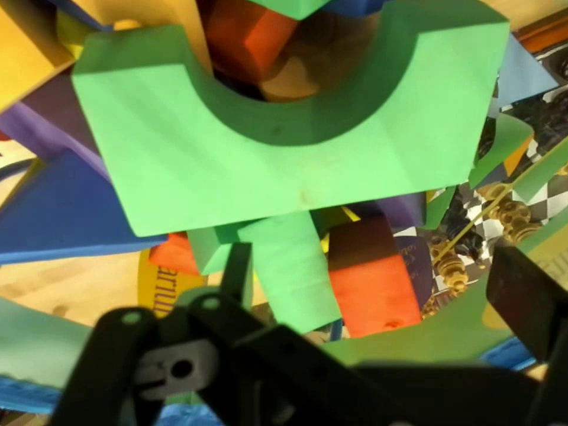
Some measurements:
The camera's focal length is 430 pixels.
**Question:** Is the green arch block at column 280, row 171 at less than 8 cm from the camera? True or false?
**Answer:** false

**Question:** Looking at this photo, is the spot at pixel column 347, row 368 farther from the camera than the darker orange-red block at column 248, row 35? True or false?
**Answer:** false

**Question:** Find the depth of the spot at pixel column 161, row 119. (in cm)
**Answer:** 15.4

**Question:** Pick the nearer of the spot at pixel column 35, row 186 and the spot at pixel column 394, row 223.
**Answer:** spot at pixel column 35, row 186

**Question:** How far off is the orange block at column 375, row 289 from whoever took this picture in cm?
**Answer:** 20.9

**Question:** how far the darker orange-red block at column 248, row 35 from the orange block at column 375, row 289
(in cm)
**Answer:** 12.7

